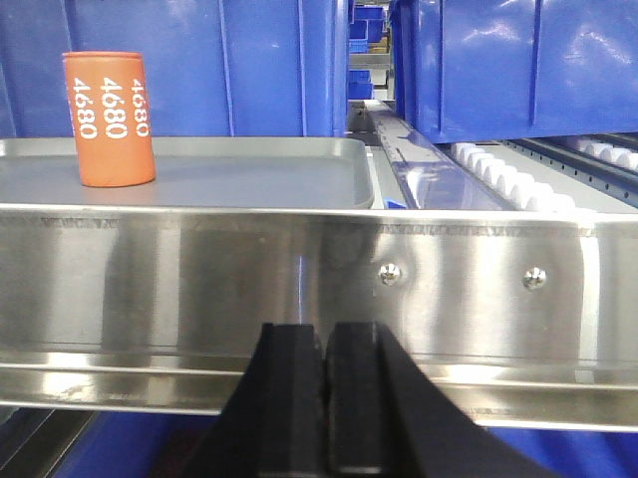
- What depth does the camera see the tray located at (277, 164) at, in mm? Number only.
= 393
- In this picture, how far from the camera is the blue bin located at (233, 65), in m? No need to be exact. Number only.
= 0.43
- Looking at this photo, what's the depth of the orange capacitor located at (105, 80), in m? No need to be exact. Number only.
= 0.30
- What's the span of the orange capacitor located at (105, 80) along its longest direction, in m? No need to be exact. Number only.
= 0.08
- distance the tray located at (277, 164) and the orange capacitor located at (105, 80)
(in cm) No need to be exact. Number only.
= 14
